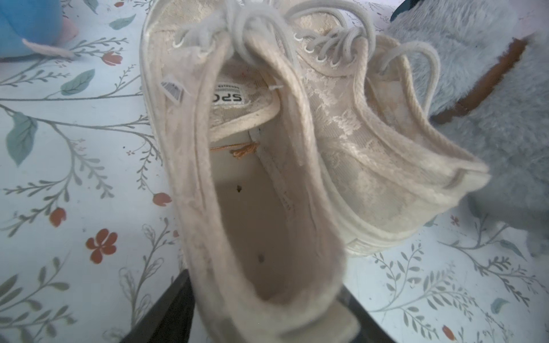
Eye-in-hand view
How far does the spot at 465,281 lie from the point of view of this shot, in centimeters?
14.7
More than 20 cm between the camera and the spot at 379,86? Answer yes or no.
No.
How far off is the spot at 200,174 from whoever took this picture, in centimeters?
7.4
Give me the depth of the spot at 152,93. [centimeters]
10.1
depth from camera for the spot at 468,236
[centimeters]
16.5
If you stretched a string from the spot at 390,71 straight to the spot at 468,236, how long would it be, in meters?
0.156
